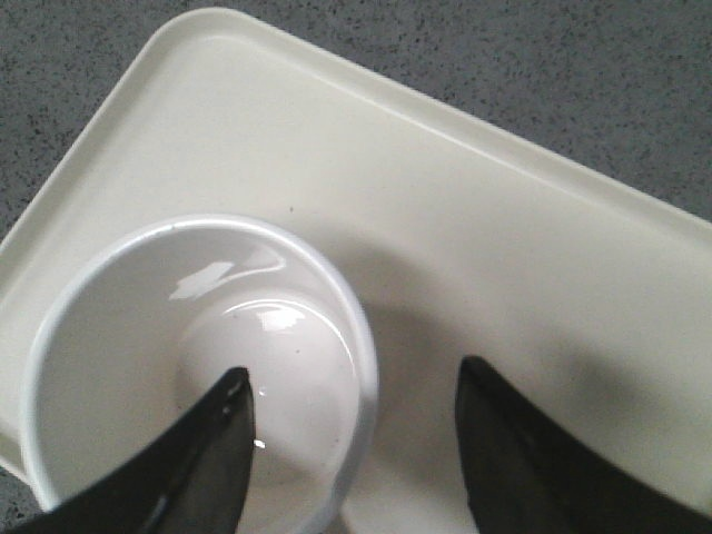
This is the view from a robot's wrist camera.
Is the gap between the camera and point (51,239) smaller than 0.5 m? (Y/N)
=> Y
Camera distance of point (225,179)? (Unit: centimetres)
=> 25.4 cm
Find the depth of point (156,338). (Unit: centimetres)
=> 20.2 cm
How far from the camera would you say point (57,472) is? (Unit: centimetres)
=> 14.5 cm
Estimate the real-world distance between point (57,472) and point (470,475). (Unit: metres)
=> 0.108 m
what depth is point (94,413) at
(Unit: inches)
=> 6.4 in
